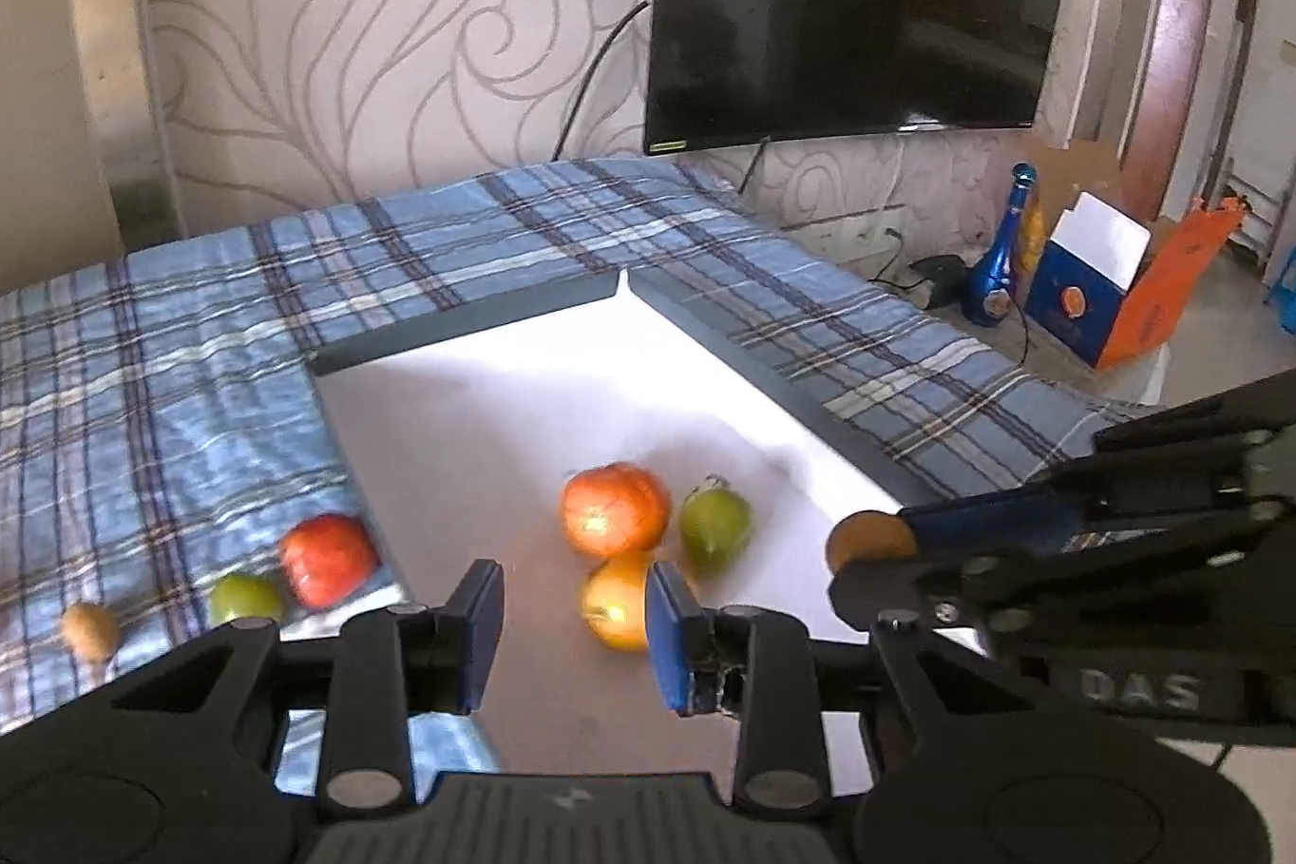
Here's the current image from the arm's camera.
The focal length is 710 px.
What width must the gripper clear to close on the orange fruit at (616, 508)? (Unit: cm) Roughly is fine.
Answer:
About 4 centimeters.
Which lies at the greater depth: the red fruit at (326, 555) or the plaid cloth?
Answer:
The plaid cloth.
What's the length of the vector from the plaid cloth at (114, 431) to the red fruit at (326, 555)? (Unit: cm) Roughly is fine.
Answer:
About 18 centimeters.
Does the blue bottle at (991, 280) or the orange fruit at (616, 508) sit farther from the camera?
Answer:
The blue bottle.
